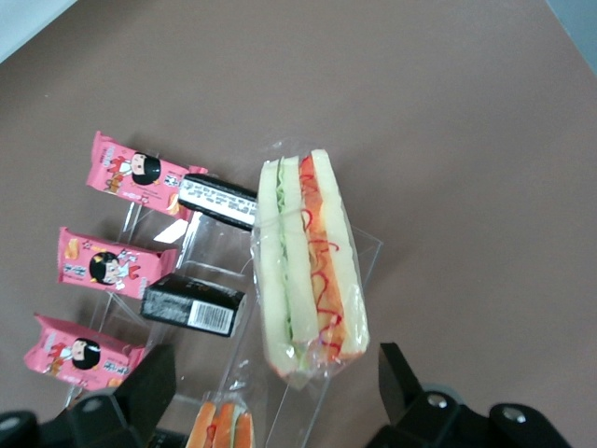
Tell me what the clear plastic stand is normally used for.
It is normally used for holding and displaying small items.
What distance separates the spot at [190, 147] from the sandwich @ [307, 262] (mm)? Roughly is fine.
275
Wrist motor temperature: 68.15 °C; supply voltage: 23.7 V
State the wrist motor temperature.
The wrist motor temperature is 68.15 °C.
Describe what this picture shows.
A clear plastic stand on a brownish-grey surface holds pink snack packets, small black boxes and wrapped sandwiches, with dark gripper parts at the bottom edge.
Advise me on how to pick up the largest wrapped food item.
Grip it gently by its sides so the soft bread isn't crushed and the wrapping doesn't tear.
